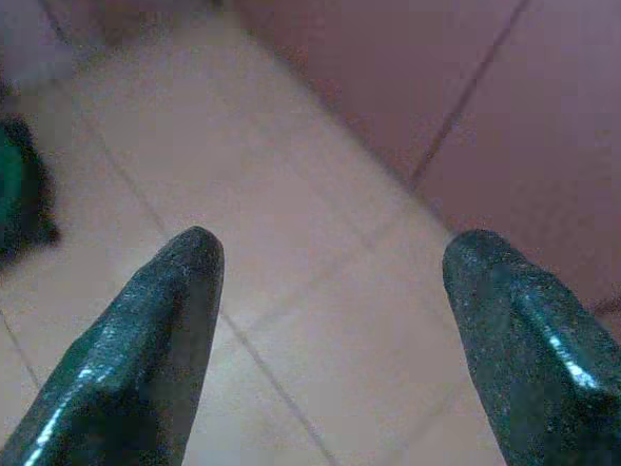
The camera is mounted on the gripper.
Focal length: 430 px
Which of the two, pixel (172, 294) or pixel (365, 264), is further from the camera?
pixel (365, 264)

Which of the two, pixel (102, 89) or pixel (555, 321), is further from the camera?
pixel (102, 89)

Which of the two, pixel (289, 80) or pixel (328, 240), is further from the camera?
pixel (289, 80)

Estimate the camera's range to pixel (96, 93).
36.7 inches

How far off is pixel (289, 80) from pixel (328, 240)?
15.7 inches

